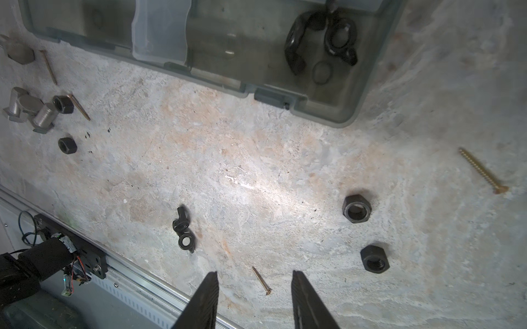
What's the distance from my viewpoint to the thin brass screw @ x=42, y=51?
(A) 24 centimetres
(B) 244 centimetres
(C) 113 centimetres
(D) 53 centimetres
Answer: A
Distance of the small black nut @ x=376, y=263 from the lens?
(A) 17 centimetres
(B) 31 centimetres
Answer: A
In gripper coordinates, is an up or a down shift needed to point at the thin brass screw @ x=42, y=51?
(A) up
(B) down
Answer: A
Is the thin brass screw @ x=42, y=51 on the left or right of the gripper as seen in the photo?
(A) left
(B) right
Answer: A
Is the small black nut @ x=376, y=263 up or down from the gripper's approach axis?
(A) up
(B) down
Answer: B
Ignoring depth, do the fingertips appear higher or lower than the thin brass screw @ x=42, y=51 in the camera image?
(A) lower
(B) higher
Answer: A
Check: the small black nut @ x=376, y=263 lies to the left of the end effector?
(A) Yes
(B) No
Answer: B
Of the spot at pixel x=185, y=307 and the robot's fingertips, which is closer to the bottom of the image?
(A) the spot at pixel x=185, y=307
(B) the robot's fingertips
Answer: A
